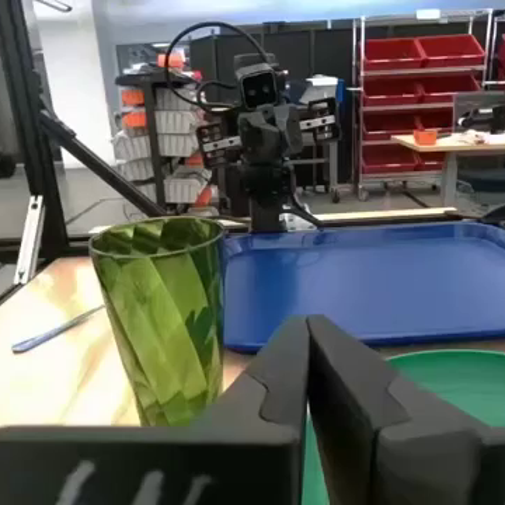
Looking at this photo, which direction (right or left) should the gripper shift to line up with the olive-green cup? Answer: left
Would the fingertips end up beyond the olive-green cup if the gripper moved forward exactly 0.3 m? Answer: Yes
